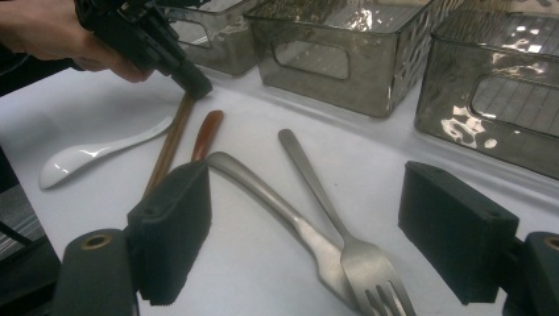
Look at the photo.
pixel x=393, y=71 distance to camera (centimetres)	22.0
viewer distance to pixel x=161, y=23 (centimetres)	29.5
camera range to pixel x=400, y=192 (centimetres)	19.7
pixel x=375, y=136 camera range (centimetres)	23.9
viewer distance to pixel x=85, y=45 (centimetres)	25.8
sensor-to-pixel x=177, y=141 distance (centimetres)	27.4
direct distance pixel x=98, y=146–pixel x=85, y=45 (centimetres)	9.4
